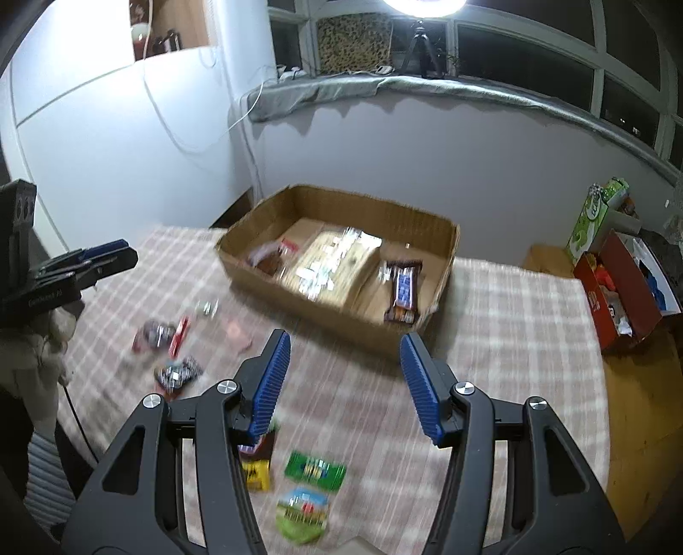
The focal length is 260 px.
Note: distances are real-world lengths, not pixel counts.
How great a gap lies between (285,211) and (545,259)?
76.4 centimetres

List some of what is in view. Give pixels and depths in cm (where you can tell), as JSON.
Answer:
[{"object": "large beige packet", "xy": [333, 260], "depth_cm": 29.3}, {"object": "dark bar", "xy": [401, 290], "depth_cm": 26.8}, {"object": "round green packet", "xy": [303, 515]}, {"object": "yellow packet", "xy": [255, 474], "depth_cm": 15.9}, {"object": "red box", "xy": [618, 294]}, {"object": "checked tablecloth", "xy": [512, 308], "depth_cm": 26.3}]

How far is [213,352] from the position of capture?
0.262 meters

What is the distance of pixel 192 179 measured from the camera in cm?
59.2

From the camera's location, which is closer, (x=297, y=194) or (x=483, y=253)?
(x=297, y=194)

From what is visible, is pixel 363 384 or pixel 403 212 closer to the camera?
pixel 363 384

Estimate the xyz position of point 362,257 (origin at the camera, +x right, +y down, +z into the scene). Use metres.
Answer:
(0.022, -0.014, 0.294)

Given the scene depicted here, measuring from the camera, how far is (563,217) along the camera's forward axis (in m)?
0.589

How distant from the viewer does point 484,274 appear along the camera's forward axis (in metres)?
0.305

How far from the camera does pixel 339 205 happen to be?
0.368m

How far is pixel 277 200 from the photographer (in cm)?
37.4

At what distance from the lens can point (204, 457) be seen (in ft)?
0.148

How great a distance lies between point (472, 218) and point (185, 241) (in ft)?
2.431

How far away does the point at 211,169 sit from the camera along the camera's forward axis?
65.5 centimetres

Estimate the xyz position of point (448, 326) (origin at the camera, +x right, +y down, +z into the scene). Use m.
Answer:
(0.113, 0.060, 0.260)

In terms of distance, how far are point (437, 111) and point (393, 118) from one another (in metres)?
0.116

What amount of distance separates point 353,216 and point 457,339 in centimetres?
21.5
